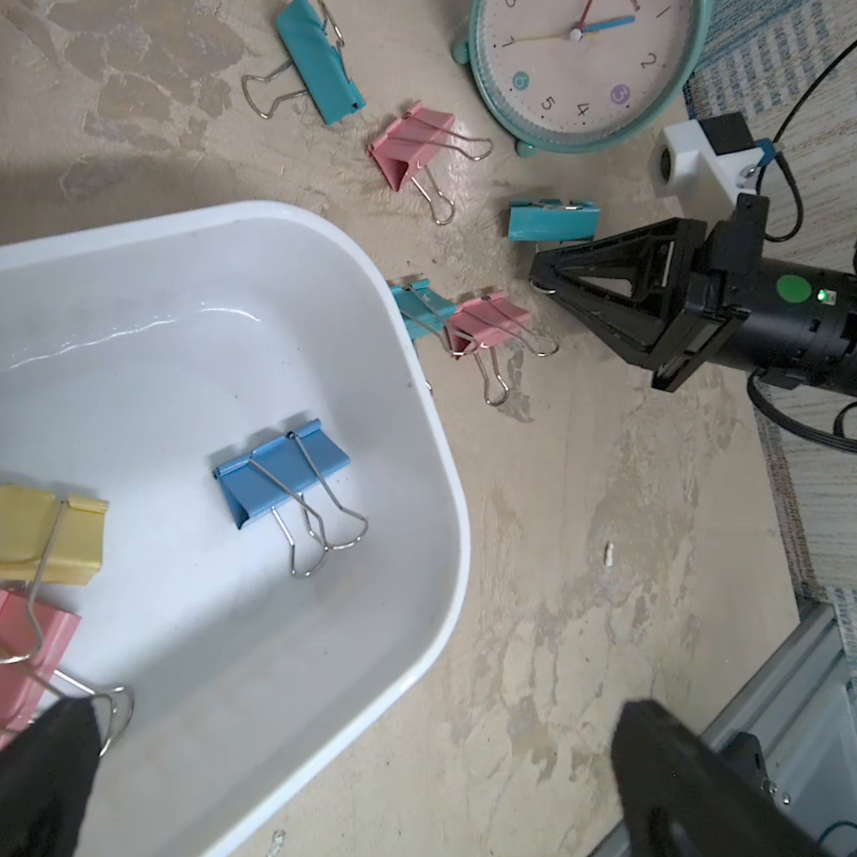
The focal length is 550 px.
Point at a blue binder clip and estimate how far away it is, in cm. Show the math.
Location: (303, 29)
Edges: (241, 83), (342, 50)
Span in the image = sqrt((342 - 241)**2 + (83 - 50)**2) = 106 px
Real span ~ 5.1 cm
Distance from the camera = focal length * real span / span in the image = 550 * 5.1 / 106 = 26.5 cm
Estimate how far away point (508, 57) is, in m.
0.317
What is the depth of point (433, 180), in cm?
31.3
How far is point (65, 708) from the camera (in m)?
0.087
